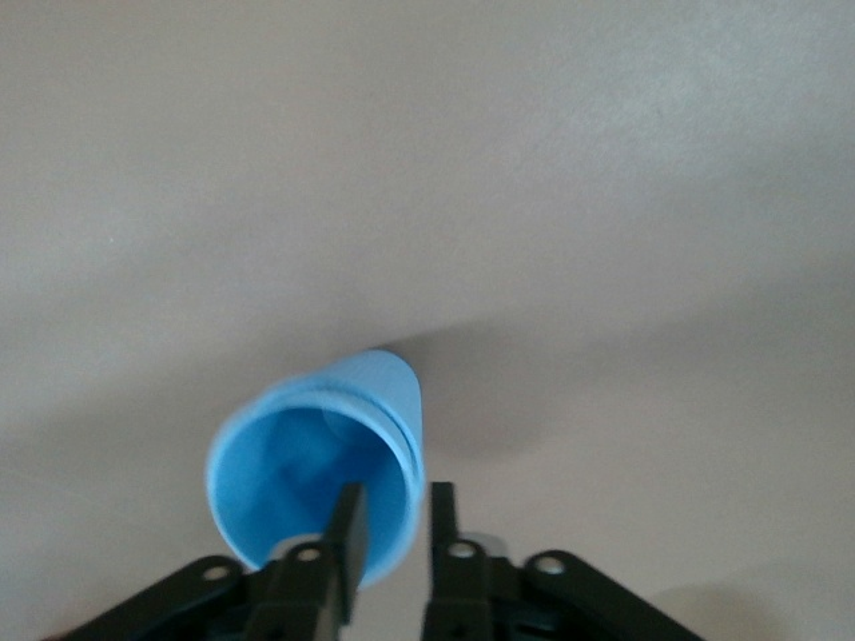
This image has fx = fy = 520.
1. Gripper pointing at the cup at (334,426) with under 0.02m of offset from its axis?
no
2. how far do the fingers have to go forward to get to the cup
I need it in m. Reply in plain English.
0.121m along the approach axis.
